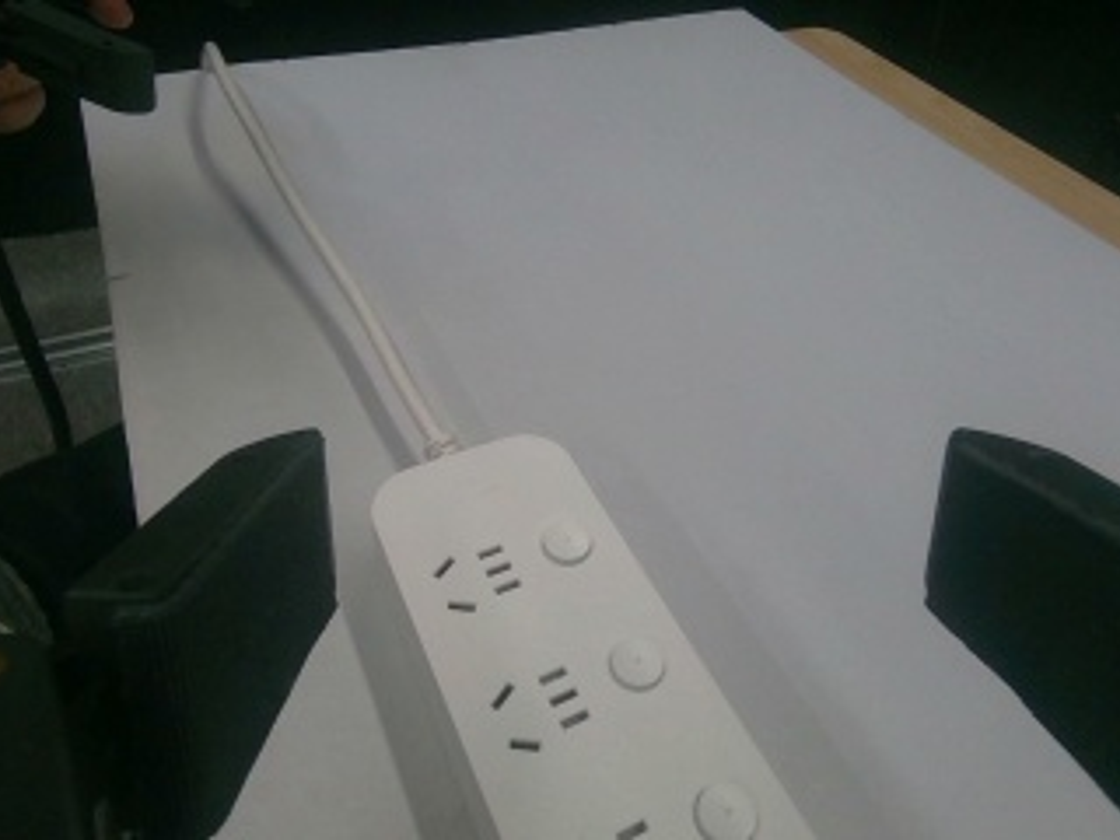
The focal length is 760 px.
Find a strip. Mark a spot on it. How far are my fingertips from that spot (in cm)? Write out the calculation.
Where the fingertips would meet: at (605, 464), depth ≈ 11.2 cm
Strip: at (575, 666), depth ≈ 20.4 cm
Ahead = object depth − fingertip depth = 20.4 − 11.2 = 9.2 cm
Right of the fingertips ≈ -0.1 cm
Down from the fingertips ≈ 6.0 cm
Distance = √(ahead² + right² + down²) = √(9.2² + (-0.1)² + 6.0²) = 11.0 cm
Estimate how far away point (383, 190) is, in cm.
40.9
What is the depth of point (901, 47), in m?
2.053
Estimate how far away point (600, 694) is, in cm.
20.0
